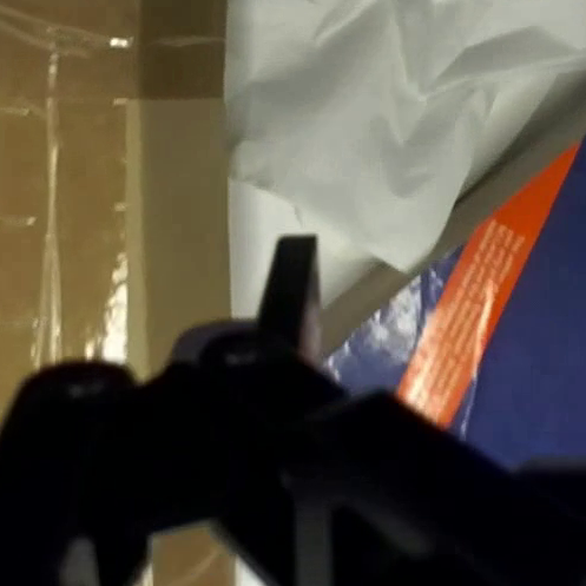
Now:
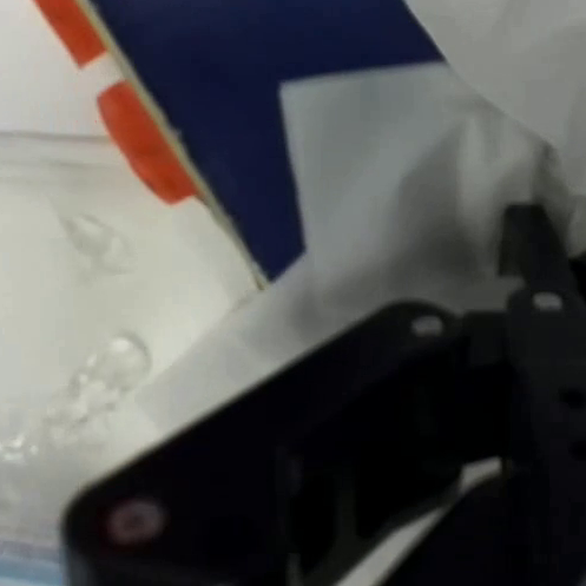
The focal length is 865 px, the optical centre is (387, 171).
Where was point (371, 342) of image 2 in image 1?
on the gripper
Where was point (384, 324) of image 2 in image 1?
on the gripper
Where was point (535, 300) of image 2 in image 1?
on the gripper
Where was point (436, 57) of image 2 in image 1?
hidden
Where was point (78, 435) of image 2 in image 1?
out of view
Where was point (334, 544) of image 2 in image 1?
on the gripper
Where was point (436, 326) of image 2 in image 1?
on the gripper
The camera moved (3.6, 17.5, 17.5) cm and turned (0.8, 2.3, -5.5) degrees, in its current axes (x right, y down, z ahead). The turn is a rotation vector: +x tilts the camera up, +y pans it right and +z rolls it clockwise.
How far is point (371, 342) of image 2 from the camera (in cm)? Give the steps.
Match in image 1: it moves with the camera, so can't triangulate
Estimated depth ≈ 11.6 cm
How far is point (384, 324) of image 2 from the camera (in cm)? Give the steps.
Match in image 1: it moves with the camera, so can't triangulate
Estimated depth ≈ 11.9 cm
